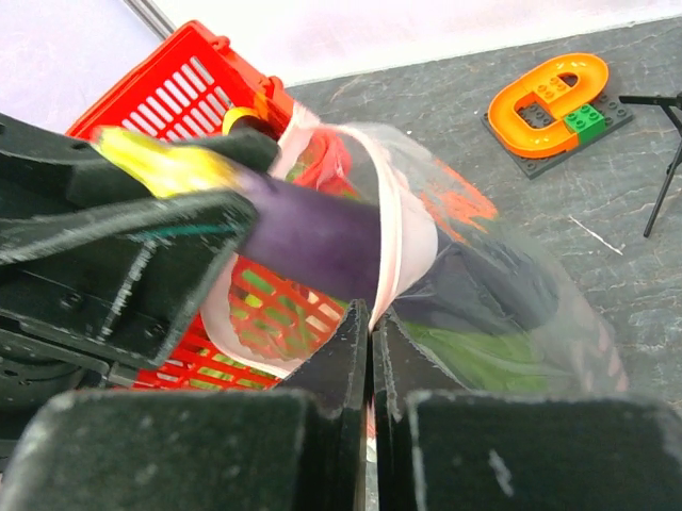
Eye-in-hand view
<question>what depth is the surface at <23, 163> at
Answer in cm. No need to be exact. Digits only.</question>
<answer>18</answer>
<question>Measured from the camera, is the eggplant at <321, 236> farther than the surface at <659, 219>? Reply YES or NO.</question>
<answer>NO</answer>
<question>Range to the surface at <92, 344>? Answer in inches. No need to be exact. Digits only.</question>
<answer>7</answer>
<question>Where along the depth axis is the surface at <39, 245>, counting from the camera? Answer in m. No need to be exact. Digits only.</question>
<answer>0.15</answer>
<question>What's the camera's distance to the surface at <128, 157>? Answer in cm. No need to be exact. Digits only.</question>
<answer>15</answer>
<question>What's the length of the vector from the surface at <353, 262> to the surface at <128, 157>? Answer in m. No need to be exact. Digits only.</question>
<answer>0.08</answer>
